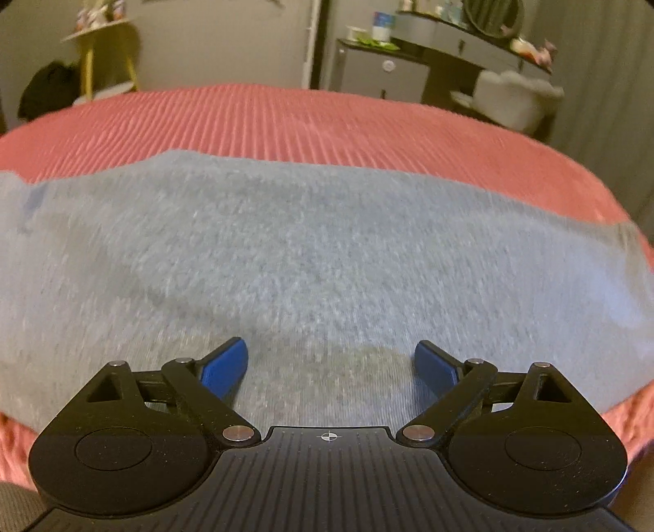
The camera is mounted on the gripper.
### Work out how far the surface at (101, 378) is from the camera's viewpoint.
The surface at (101, 378) sits about 0.072 metres away.

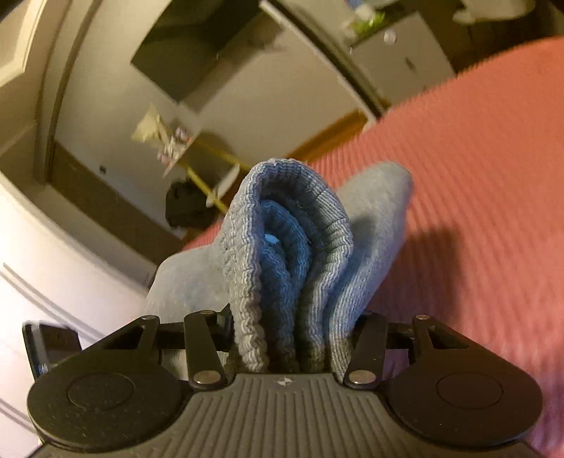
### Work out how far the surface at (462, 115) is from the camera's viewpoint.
The surface at (462, 115) sits about 0.269 metres away.

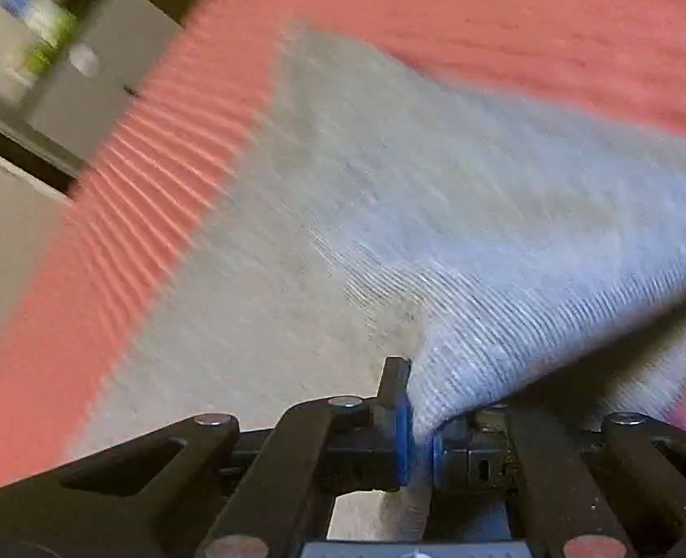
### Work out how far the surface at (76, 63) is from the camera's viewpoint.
The surface at (76, 63) sits about 1.281 metres away.

